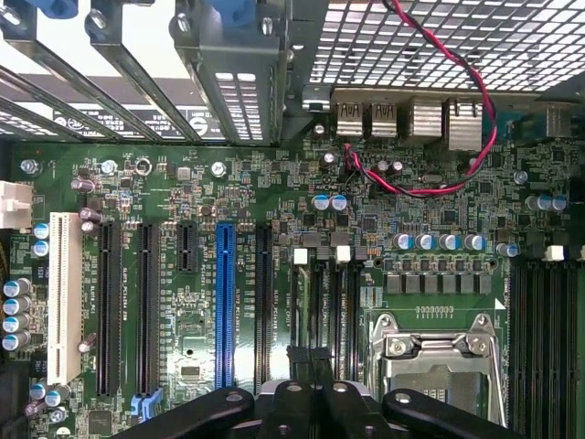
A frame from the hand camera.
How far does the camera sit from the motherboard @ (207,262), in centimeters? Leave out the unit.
20
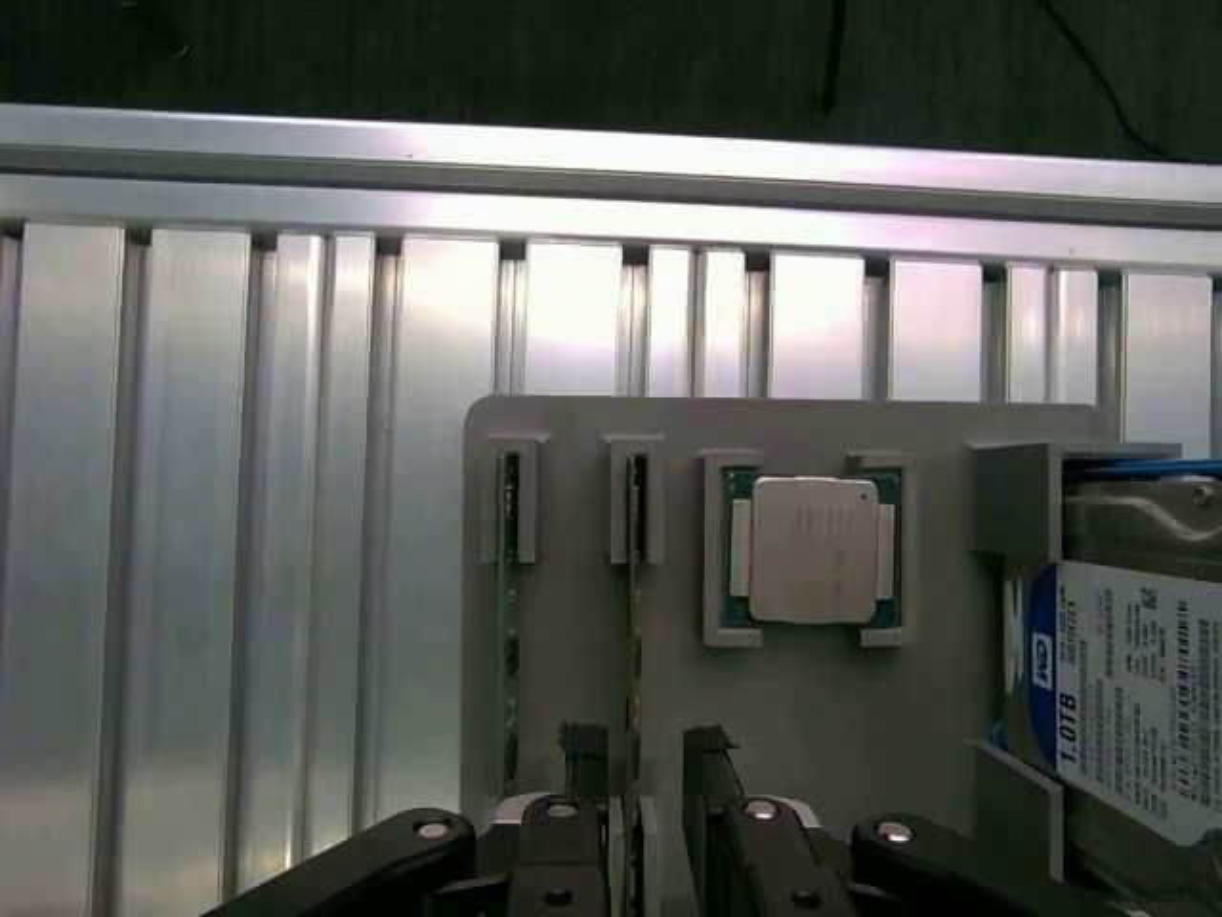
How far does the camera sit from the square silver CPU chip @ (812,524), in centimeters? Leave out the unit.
22
